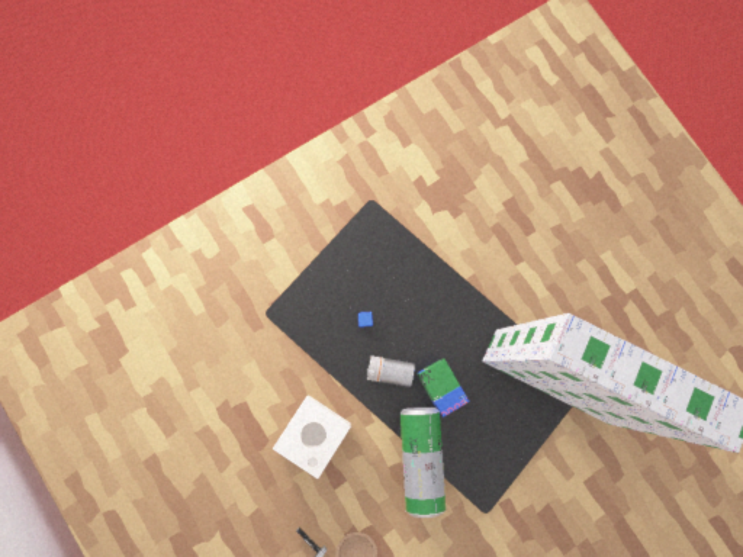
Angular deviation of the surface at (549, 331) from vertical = 0°
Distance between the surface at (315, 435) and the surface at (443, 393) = 18 centimetres
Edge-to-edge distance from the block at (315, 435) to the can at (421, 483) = 7 centimetres
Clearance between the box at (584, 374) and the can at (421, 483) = 10 centimetres
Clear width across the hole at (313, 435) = 3 centimetres
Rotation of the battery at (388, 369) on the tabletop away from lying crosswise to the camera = 10°
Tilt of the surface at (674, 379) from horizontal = 0°
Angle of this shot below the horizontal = 80°
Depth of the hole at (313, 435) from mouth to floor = 2 centimetres
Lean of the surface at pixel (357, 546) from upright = 89°
